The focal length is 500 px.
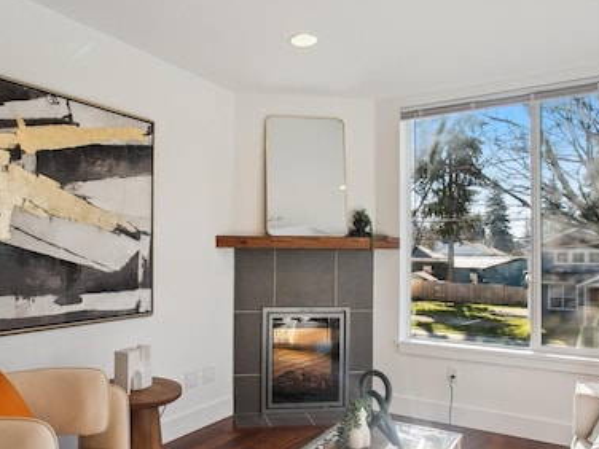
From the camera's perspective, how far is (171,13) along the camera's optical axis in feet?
8.38

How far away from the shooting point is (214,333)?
3512mm

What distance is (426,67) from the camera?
3409mm

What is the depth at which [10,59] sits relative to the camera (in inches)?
89.7

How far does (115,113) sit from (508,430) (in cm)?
325

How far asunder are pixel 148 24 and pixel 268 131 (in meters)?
1.34

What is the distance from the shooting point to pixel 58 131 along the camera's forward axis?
245cm

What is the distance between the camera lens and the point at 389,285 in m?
3.91

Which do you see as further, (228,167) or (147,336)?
(228,167)

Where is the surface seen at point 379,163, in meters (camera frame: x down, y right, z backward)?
(-0.47, 0.61, -3.99)

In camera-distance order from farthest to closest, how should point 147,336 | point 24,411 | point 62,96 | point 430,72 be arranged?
point 430,72 > point 147,336 > point 62,96 > point 24,411

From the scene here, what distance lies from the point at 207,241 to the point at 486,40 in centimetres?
211

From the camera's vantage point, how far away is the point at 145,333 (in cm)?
294

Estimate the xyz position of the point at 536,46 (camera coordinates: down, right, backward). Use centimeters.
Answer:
(-102, 136, -311)

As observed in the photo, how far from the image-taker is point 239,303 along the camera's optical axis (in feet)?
12.2

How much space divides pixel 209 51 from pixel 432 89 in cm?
169

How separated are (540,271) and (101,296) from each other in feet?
9.45

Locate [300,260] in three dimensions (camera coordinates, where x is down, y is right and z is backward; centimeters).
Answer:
(28, 0, -379)

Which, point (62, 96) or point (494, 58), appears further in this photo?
point (494, 58)

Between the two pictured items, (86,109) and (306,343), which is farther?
(306,343)

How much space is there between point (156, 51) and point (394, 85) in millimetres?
1686

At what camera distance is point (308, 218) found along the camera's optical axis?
380 centimetres

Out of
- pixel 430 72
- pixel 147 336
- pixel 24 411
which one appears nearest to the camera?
pixel 24 411
